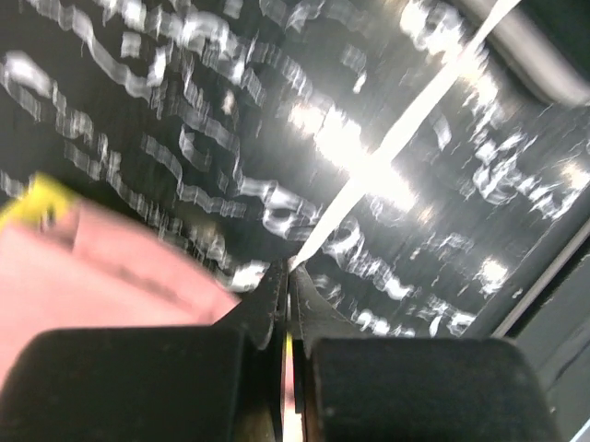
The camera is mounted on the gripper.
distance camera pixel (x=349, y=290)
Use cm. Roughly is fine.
28 cm.
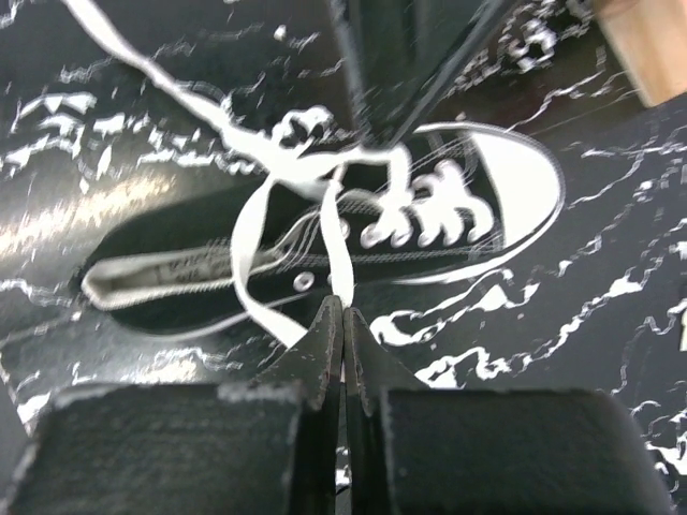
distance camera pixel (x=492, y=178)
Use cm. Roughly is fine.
22 cm.
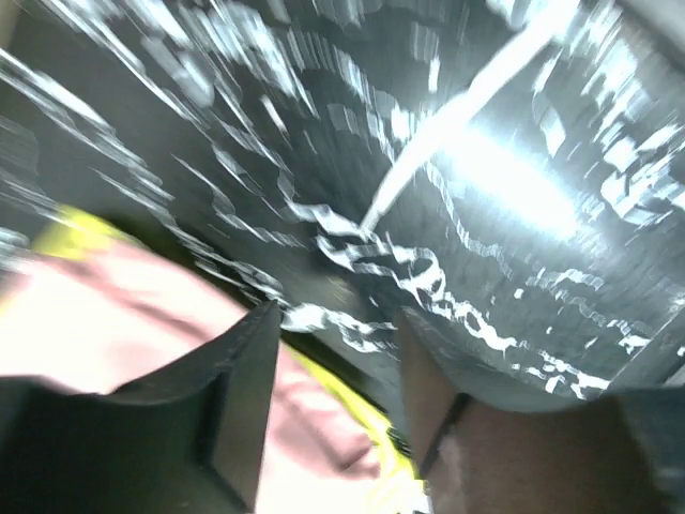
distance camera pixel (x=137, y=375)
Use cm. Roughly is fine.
22 cm.
